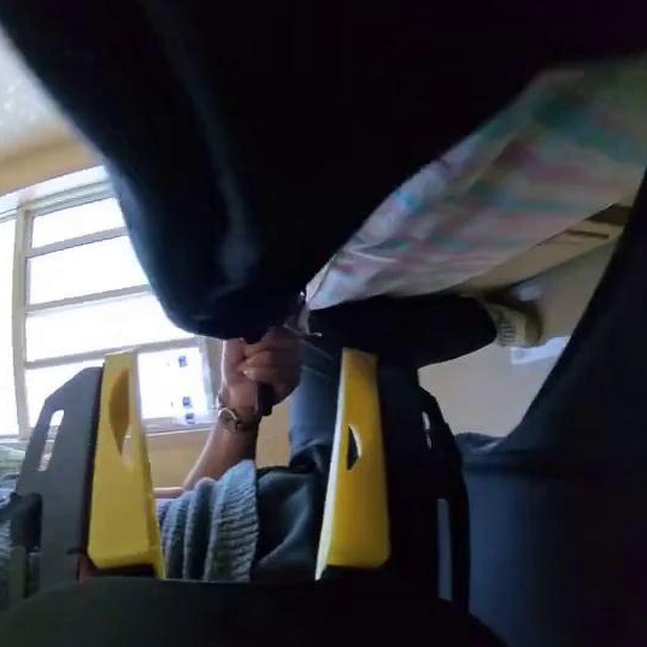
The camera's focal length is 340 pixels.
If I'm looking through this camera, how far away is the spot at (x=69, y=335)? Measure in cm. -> About 170.8 cm.
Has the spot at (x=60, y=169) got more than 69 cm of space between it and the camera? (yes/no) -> Yes.
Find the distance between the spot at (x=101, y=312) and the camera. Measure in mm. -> 1774 mm, roughly.
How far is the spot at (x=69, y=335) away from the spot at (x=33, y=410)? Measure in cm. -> roughly 56.9 cm
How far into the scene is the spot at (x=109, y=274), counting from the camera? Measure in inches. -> 71.6 in, roughly.
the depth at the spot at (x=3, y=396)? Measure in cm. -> Estimated at 156.0 cm.
